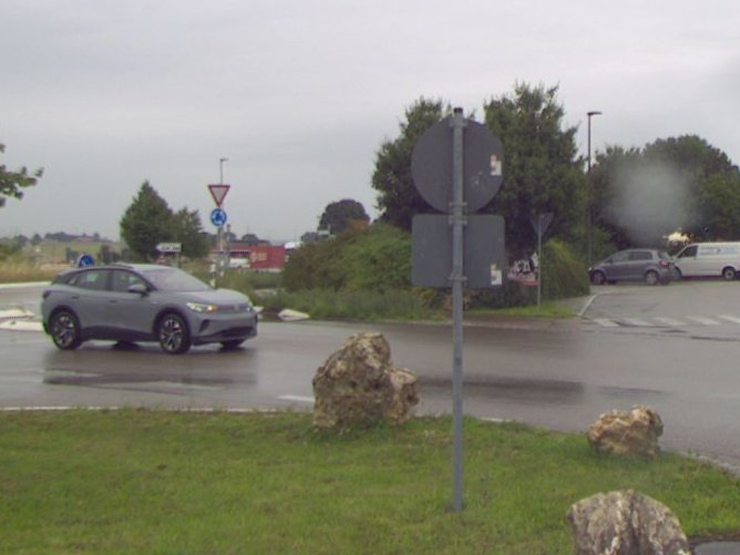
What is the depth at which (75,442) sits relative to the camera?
1081 cm

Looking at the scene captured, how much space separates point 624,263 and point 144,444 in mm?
40591

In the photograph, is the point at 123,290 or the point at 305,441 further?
the point at 123,290

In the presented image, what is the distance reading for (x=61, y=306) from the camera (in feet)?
72.8

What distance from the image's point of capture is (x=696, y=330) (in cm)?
2296

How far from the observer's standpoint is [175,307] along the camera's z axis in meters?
20.3

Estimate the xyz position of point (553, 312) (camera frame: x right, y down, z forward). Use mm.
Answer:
(4945, 900, 29202)

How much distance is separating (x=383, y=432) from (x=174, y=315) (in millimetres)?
10814

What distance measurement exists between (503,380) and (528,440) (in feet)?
16.5

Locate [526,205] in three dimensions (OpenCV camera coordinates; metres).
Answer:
(4.44, -1.94, 30.68)

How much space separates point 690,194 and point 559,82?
107 ft

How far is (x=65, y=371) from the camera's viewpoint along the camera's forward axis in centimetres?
1775

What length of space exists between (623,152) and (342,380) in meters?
49.2

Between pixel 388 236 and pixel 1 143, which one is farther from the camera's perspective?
pixel 388 236

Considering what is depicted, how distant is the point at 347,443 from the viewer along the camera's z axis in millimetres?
10154

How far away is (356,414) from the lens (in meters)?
10.6

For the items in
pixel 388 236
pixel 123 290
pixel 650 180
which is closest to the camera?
pixel 123 290

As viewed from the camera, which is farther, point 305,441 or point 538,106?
point 538,106

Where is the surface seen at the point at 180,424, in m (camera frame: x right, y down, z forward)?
(-1.94, 1.46, 11.48)

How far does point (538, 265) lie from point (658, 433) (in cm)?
2104

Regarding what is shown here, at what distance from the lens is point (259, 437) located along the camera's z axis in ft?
35.5

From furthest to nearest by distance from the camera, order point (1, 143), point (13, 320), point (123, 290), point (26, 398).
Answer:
point (13, 320) → point (123, 290) → point (26, 398) → point (1, 143)

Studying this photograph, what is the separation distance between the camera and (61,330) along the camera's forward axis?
72.0 ft
